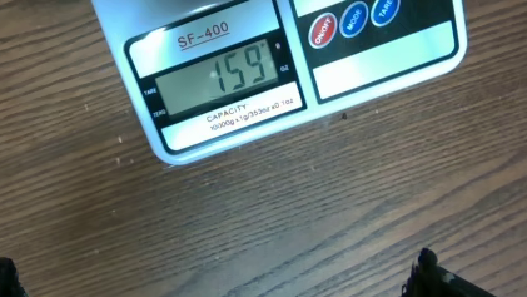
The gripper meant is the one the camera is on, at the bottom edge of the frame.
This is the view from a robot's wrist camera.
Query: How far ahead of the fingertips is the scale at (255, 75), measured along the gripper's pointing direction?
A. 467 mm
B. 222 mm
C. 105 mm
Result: C
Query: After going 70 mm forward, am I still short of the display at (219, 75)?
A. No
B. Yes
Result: B
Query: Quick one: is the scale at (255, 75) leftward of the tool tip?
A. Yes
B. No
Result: B
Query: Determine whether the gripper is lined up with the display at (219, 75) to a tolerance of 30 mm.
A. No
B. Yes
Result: B
